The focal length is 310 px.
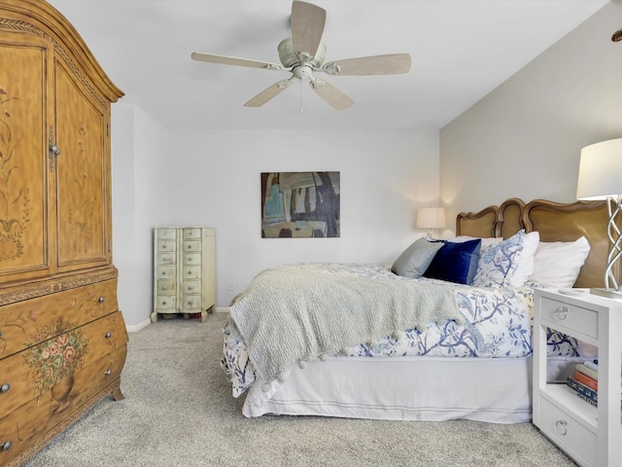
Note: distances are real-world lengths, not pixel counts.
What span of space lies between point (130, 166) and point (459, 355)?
356cm

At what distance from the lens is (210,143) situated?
14.0 ft

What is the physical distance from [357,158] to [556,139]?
92.7 inches

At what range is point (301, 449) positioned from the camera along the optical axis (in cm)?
153

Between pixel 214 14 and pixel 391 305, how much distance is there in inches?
81.5

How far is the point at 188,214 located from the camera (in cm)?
426

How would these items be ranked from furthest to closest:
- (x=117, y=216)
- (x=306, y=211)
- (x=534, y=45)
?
(x=306, y=211), (x=117, y=216), (x=534, y=45)

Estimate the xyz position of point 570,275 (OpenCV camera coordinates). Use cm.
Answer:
(162, 26, 197)

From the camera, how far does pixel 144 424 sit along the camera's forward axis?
5.68ft

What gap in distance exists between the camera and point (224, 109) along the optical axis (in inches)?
139

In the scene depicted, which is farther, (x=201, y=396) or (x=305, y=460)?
(x=201, y=396)

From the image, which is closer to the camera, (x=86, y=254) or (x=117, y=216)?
(x=86, y=254)

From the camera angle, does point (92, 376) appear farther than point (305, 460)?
Yes

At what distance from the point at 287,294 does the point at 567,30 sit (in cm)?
259

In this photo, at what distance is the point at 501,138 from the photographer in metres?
2.94

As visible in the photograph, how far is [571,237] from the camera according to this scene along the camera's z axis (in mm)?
2107

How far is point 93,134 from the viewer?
1849mm

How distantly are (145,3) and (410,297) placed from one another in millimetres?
2327

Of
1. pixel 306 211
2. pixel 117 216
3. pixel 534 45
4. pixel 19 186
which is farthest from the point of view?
pixel 306 211

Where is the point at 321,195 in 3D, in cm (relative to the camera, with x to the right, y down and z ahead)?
(14, -52, 426)

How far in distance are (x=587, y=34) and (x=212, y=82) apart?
2.83 m

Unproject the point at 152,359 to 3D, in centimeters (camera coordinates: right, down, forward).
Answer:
(-133, 106, 263)

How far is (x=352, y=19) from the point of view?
204 centimetres
